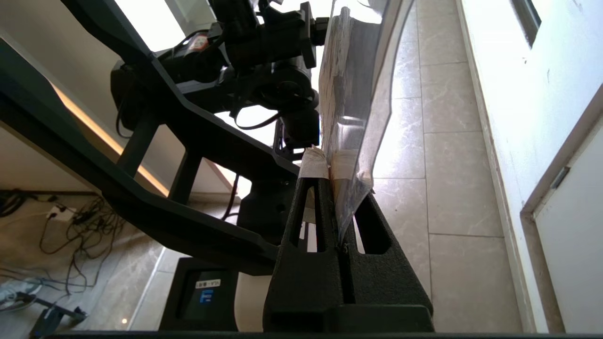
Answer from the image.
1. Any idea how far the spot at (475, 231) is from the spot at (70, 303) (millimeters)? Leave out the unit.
2073
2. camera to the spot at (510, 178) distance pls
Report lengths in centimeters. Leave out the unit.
120.3
